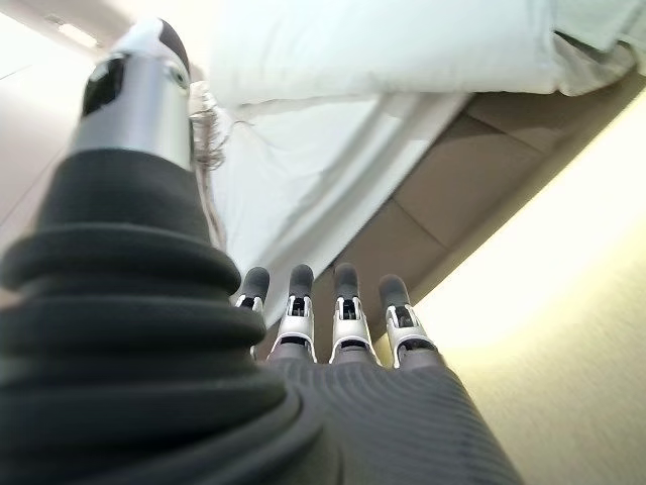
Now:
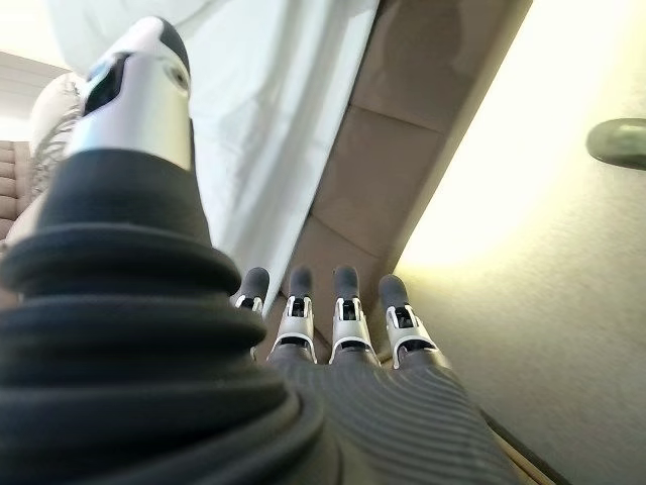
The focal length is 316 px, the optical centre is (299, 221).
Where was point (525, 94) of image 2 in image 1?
[539, 242]
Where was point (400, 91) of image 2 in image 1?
[427, 205]
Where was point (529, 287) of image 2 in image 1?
[485, 402]
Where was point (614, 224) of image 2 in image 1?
[570, 379]
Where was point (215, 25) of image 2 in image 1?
[315, 113]
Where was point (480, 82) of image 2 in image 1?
[487, 223]
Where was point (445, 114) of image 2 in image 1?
[452, 236]
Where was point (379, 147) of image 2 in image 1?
[398, 238]
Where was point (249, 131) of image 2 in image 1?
[307, 193]
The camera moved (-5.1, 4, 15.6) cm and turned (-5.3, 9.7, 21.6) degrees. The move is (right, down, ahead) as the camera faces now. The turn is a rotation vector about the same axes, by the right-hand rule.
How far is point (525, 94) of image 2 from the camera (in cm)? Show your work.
Same point in image 1: (539, 242)
Lens distortion: too large to triangulate
Estimated depth ≈ 56.5 cm
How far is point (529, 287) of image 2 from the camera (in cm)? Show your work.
Same point in image 1: (485, 402)
Lens distortion: too large to triangulate
Estimated depth ≈ 54.6 cm
